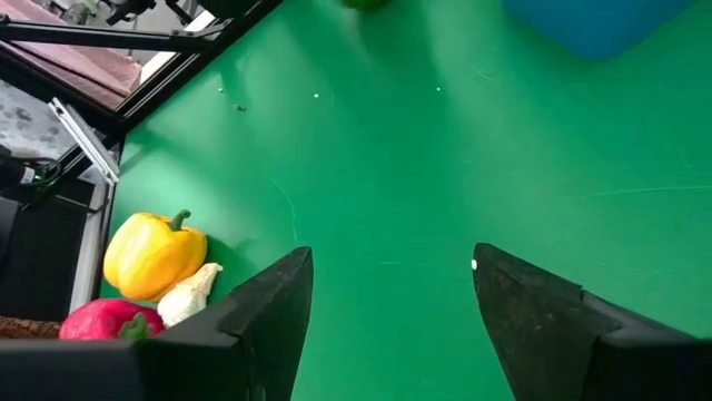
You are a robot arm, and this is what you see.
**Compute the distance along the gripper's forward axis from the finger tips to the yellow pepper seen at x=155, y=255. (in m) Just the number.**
0.184

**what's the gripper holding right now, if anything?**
nothing, jaws are open and empty

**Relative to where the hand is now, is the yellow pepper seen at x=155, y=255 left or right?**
left

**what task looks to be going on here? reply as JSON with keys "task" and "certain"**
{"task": "probably picking up or moving vegetables on a green surface", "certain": false}

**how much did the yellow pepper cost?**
Can't tell the pepper's price from a photo.

